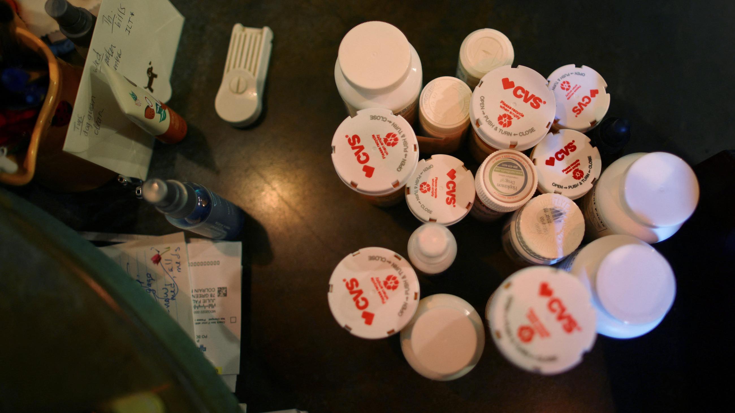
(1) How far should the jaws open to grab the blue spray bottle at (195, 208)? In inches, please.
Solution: 1.3 in
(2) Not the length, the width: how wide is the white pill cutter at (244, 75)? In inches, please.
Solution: 1.4 in
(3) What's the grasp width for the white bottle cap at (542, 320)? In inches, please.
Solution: 2.3 in
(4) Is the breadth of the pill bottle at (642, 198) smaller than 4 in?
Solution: Yes
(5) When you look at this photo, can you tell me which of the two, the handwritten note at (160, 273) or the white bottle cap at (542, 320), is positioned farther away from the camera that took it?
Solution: The handwritten note
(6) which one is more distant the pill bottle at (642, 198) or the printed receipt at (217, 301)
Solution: The printed receipt
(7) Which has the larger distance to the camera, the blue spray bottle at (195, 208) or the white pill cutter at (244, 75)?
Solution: The white pill cutter
